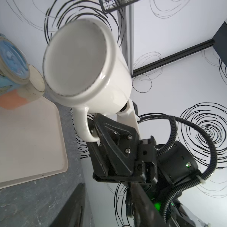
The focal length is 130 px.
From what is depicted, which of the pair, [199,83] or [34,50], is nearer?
[34,50]

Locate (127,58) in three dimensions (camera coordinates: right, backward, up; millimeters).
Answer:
(69, -654, 260)

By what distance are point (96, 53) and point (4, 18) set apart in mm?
441

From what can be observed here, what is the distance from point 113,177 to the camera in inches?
6.81

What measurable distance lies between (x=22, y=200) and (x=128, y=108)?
303mm

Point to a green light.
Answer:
[156, 206]

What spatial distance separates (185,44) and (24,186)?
93.1 centimetres

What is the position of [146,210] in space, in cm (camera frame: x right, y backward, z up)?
(1.7, -6.6, -4.7)

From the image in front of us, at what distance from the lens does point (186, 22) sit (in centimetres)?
60.5

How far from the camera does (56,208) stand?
1.218ft

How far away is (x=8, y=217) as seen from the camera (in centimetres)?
23.6

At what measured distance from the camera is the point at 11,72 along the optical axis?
0.210 meters

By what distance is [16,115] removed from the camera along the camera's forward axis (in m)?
0.335

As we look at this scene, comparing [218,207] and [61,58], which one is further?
[218,207]

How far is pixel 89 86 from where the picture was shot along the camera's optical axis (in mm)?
109

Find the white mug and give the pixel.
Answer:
(78, 59)

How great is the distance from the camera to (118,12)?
465 mm

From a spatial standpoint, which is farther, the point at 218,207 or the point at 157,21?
the point at 218,207

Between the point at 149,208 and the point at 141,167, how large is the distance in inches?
3.90
